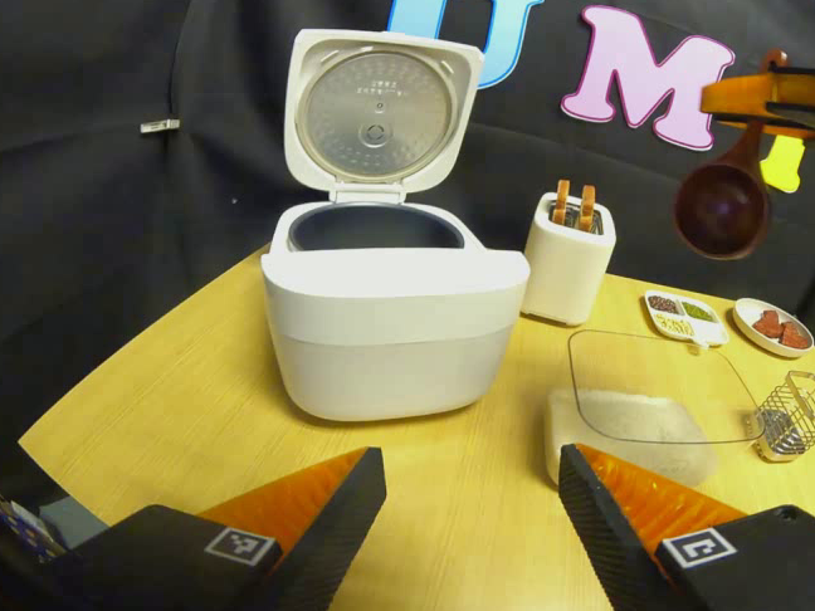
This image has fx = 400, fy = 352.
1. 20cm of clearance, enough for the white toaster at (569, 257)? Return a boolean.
true
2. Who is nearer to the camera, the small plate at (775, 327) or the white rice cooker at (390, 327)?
Should be the white rice cooker.
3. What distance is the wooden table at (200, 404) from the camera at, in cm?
32.7cm.
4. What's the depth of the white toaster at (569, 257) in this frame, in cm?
I'd say 53.2cm.
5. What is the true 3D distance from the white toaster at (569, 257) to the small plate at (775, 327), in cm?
Looks like 52.0cm.
